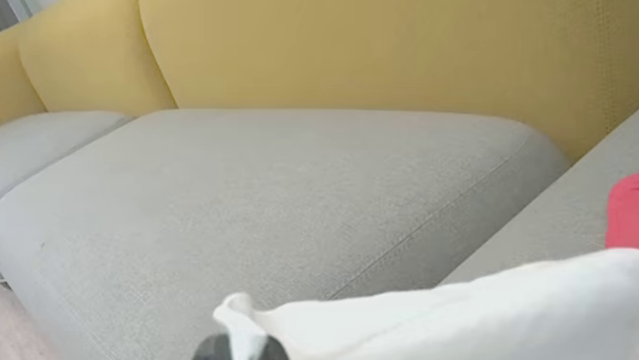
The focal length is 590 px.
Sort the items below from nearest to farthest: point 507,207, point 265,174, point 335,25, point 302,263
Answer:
point 302,263
point 507,207
point 265,174
point 335,25

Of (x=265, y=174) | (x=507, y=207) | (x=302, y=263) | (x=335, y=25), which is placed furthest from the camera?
(x=335, y=25)

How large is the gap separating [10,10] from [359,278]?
3.285 m

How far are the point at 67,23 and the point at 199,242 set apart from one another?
144.4 centimetres

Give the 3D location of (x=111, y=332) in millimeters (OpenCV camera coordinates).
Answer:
(-221, 160, 593)

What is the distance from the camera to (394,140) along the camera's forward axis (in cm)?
75.2

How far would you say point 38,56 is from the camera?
220.1 cm

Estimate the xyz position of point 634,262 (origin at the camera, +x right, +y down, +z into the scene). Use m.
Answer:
(0.077, 0.021, 0.154)

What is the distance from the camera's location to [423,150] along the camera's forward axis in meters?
0.705

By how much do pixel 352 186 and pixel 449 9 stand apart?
30.1cm

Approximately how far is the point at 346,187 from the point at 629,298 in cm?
52.3

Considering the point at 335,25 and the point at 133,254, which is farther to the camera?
the point at 335,25

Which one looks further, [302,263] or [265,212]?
[265,212]

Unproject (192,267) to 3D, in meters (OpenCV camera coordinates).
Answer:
(-0.136, 0.092, 0.622)

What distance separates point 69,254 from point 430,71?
0.568 m

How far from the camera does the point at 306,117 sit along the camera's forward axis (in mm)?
960

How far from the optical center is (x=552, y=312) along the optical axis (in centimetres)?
14.6

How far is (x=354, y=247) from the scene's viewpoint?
581 millimetres

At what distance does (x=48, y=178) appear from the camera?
119.4 centimetres

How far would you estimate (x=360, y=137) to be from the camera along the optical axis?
79.4 cm

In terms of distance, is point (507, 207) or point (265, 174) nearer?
point (507, 207)

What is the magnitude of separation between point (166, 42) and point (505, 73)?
0.885 meters

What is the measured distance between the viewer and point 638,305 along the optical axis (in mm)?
150
